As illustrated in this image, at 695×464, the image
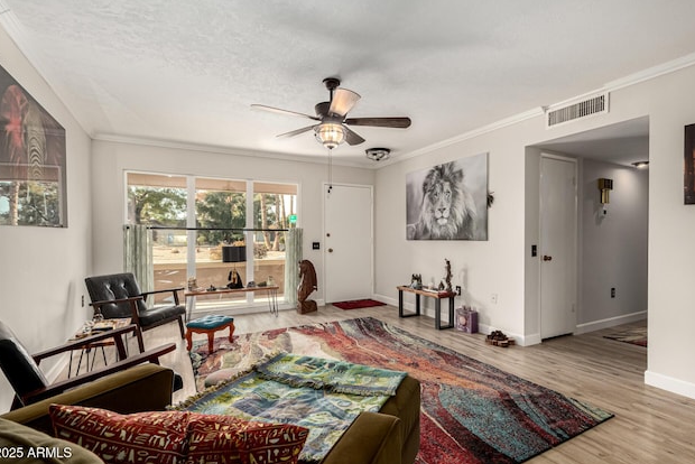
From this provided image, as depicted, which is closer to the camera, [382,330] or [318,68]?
[318,68]

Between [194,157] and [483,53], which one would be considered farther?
[194,157]

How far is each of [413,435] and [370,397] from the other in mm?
324

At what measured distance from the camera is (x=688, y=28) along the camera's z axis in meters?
2.25

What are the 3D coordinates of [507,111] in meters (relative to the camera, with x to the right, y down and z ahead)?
(1.72, -1.30, 3.77)

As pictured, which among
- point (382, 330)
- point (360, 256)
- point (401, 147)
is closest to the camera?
point (382, 330)

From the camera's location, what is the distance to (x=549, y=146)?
12.8 feet

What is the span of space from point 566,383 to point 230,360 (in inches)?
119

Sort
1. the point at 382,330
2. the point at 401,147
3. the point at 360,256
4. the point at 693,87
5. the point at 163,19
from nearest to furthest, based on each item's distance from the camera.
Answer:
the point at 163,19 < the point at 693,87 < the point at 382,330 < the point at 401,147 < the point at 360,256

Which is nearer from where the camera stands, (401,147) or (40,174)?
(40,174)

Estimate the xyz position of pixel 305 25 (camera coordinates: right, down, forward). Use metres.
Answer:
(-0.27, -1.31, 2.24)

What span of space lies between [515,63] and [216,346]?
391 cm

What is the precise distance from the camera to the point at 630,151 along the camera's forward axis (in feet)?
13.4

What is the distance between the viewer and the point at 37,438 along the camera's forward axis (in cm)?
60

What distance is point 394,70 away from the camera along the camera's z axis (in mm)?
2835

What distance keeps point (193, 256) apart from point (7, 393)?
3.15 meters

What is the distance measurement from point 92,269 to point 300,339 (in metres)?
2.93

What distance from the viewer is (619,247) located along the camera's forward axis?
482 centimetres

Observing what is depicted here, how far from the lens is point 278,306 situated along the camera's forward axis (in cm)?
581

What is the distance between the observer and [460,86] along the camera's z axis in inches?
124

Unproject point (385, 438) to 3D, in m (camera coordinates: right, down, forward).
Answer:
(0.12, 0.64, 1.08)

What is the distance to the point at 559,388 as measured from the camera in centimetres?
278

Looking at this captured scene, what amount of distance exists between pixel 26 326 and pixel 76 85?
2.08 meters
